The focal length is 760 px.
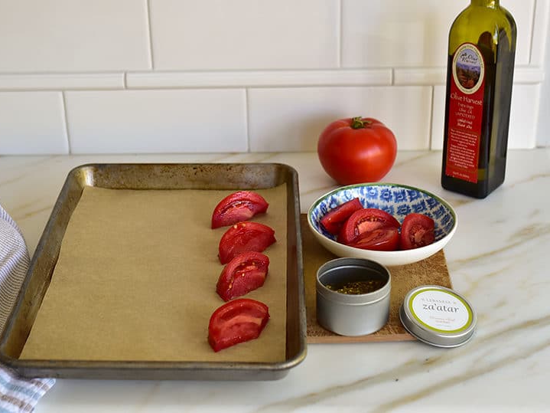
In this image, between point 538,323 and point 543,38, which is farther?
point 543,38

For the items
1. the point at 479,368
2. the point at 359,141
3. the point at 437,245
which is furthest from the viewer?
the point at 359,141

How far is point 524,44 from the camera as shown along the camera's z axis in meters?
1.15

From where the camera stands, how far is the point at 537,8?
44.3 inches

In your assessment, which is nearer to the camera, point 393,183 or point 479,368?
point 479,368

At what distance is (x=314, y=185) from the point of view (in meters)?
1.12

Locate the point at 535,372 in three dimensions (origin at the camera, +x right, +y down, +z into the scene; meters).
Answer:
(0.25, 0.16, 0.72)

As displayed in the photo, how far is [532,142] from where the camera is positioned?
1.21m

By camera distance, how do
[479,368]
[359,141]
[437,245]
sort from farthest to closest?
[359,141]
[437,245]
[479,368]

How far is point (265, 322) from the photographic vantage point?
2.50 feet

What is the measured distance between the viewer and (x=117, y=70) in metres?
1.18

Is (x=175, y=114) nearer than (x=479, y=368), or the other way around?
(x=479, y=368)

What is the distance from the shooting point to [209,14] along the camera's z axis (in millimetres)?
1145

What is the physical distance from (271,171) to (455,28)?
31 centimetres

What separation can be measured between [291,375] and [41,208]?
517 mm

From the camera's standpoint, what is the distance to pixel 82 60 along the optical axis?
1.18 m

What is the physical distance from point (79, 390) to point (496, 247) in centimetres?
52

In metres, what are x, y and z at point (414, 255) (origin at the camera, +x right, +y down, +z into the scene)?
(0.16, 0.06, 0.86)

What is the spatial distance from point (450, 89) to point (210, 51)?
0.37 metres

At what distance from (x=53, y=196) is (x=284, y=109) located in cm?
38

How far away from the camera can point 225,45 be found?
1.16 metres

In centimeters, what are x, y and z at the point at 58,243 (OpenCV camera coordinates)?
(-26, 4, 92)

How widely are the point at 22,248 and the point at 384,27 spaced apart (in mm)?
610
